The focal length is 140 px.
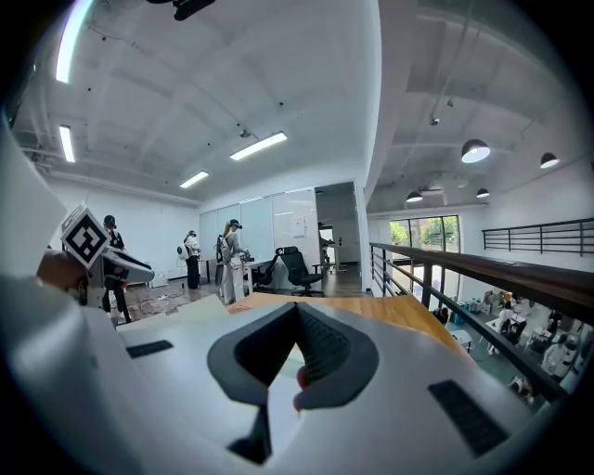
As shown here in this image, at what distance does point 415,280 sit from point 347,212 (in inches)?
186.37

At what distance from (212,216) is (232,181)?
4.492ft

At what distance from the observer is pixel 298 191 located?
314.6 centimetres

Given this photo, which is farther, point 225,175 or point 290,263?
point 225,175

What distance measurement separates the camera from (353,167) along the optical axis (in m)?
2.683

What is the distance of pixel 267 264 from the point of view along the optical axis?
3093 millimetres

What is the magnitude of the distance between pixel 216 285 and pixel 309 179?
2850 millimetres

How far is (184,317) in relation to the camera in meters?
0.276

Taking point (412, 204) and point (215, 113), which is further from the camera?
point (412, 204)

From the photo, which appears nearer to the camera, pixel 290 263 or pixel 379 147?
pixel 379 147

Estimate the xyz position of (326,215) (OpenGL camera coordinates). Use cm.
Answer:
(121.0, 73.0, -554.5)

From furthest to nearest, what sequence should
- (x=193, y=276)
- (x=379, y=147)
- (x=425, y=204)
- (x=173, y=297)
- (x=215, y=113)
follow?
(x=425, y=204) > (x=193, y=276) > (x=173, y=297) > (x=215, y=113) > (x=379, y=147)

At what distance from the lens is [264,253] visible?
3.349m

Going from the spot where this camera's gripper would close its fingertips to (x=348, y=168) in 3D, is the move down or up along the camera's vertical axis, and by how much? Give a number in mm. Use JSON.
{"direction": "up", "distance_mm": 1449}

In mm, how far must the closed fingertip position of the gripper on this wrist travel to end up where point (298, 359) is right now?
304

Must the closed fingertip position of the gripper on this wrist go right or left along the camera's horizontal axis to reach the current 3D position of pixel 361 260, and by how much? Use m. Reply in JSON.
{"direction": "right", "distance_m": 1.303}

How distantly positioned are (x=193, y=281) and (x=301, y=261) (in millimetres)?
2904

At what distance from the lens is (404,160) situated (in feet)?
10.298

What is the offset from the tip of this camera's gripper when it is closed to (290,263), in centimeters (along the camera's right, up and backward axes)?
(-10.0, -55.0, -262.8)

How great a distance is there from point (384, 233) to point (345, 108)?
4.499 metres

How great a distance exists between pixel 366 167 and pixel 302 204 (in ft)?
5.010

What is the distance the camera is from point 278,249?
2850 millimetres

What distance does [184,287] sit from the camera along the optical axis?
3.146 m

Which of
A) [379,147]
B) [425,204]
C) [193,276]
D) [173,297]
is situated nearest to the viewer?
[379,147]

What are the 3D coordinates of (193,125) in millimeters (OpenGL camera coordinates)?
(-2231, 2348, -2155)

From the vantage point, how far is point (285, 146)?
10.148 feet

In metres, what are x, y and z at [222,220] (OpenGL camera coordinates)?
(-2.288, 0.413, -4.007)
